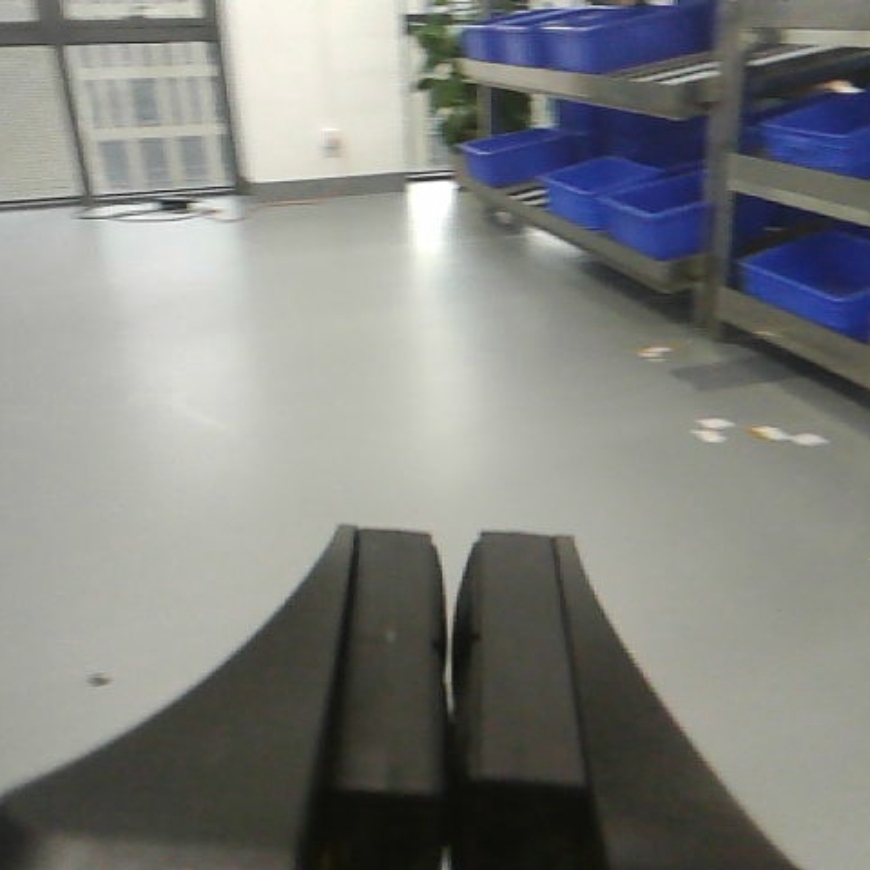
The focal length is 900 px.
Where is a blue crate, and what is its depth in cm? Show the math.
Location: (595, 176)
Edges: (549, 210), (661, 172)
Size in the image = √((661 - 549)² + (210 - 172)²) = 118 px
Actual size ≈ 38.5 cm
Depth = focal length · actual size / size in the image = 900 · 38.5 / 118 = 293.6 cm
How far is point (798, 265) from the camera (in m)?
2.468
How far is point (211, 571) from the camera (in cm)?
171.4
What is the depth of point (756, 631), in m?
1.518
